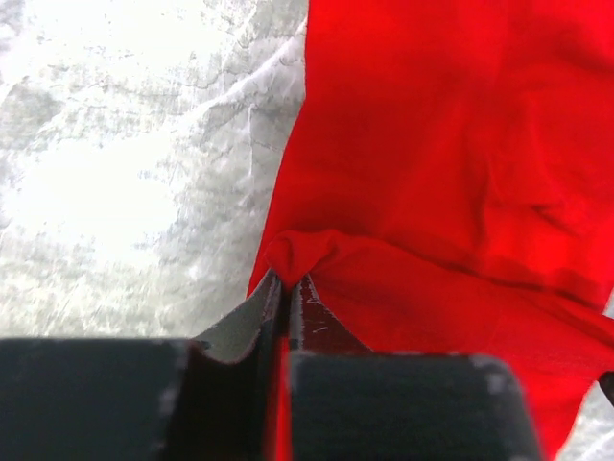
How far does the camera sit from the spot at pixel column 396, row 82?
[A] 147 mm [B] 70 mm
[A] 147 mm
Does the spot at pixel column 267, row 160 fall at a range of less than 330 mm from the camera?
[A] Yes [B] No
[A] Yes
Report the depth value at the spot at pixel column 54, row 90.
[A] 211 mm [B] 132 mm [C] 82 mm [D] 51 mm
[B] 132 mm
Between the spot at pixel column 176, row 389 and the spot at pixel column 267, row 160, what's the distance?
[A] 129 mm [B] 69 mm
[A] 129 mm
